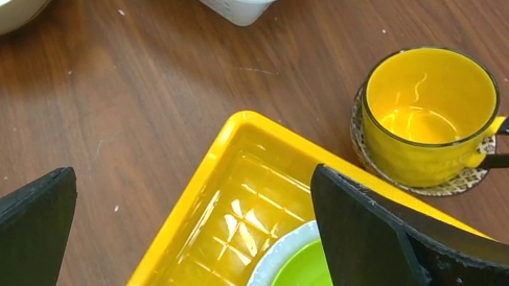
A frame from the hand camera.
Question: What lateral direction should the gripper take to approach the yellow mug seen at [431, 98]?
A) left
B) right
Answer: B

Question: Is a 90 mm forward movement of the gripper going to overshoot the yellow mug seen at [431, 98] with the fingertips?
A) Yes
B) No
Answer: B

